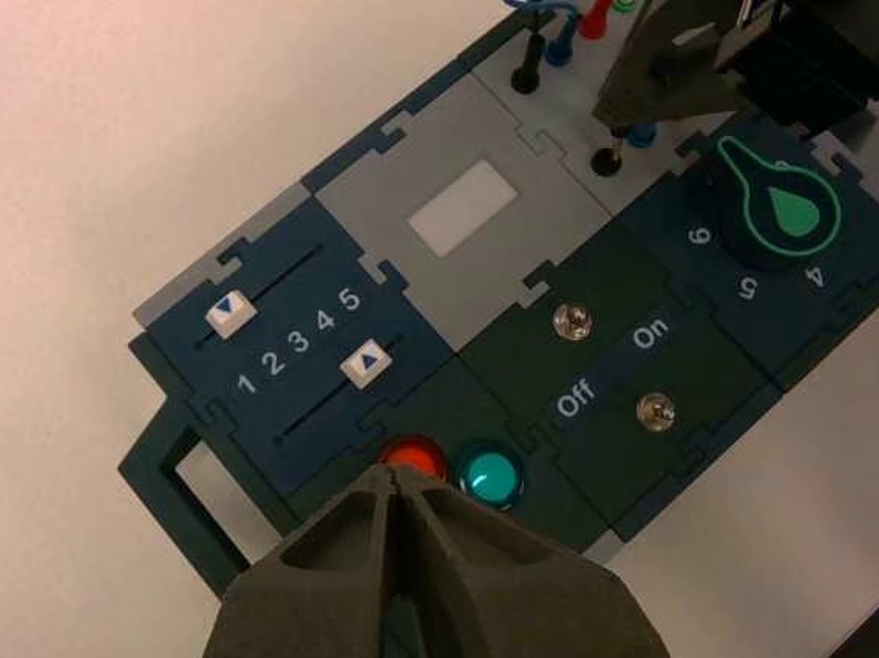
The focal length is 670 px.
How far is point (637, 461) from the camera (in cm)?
28.9
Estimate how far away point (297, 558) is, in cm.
9.2
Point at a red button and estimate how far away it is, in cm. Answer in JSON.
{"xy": [411, 451], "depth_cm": 28.4}
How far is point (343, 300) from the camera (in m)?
0.302
